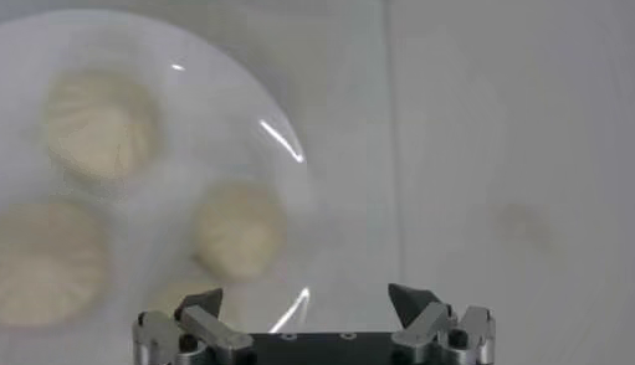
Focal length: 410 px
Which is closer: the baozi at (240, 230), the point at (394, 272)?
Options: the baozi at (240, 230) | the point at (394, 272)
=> the baozi at (240, 230)
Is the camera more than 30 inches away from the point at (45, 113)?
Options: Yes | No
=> No
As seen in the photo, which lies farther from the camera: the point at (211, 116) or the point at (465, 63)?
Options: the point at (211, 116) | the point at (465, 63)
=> the point at (465, 63)
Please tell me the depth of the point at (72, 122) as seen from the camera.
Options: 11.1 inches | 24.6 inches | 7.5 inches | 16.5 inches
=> 11.1 inches
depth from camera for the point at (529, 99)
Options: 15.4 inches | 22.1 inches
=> 15.4 inches
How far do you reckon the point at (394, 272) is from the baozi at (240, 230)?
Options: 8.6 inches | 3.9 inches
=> 8.6 inches
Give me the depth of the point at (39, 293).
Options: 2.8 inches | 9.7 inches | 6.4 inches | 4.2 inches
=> 9.7 inches
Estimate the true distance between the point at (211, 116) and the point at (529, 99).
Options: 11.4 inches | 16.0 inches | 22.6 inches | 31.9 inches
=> 11.4 inches
